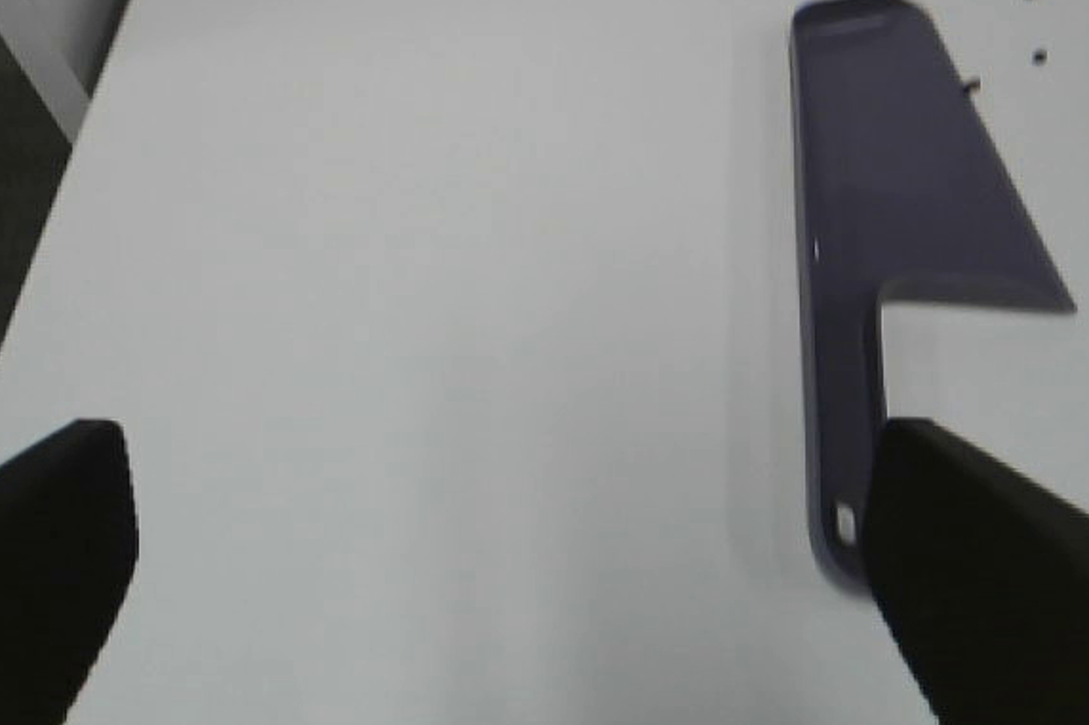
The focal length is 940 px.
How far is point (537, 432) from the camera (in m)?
0.40
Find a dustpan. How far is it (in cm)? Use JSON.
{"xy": [899, 185], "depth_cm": 46.1}
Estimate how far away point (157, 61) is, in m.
0.56
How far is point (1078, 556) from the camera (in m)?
0.09
